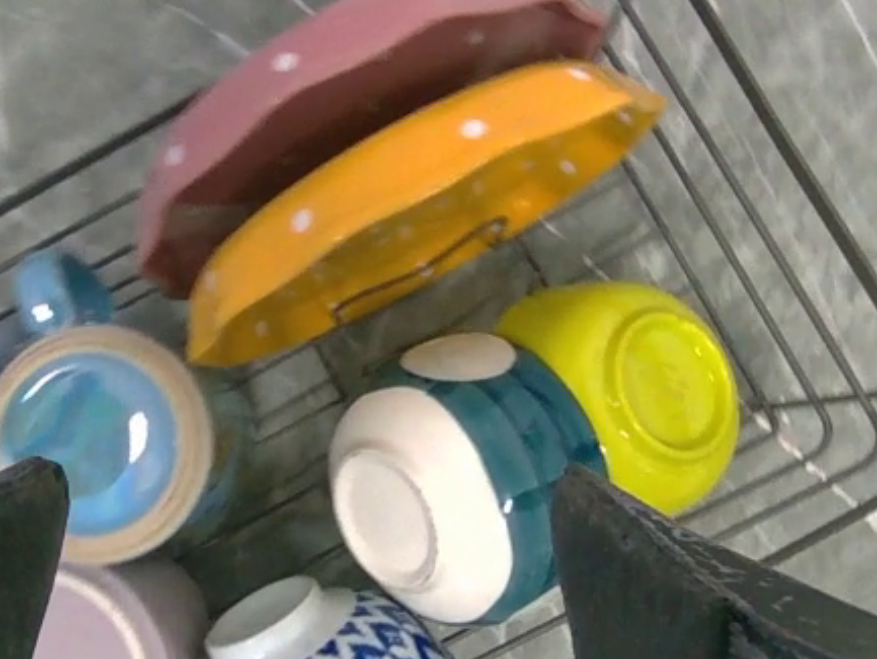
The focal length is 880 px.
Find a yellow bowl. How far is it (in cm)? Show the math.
Position in the image: (612, 335)
Endpoints: (569, 286), (717, 478)
Apparent size = √((717 − 569)² + (478 − 286)²) = 242 px
Physical size ≈ 9.4 cm
Distance = focal length × physical size / apparent size = 880 × 9.4 / 242 = 34.2 cm
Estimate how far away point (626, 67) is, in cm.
44.0
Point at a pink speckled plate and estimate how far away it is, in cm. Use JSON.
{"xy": [464, 21], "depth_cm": 25.5}
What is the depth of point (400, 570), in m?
0.327
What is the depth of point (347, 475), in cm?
33.3
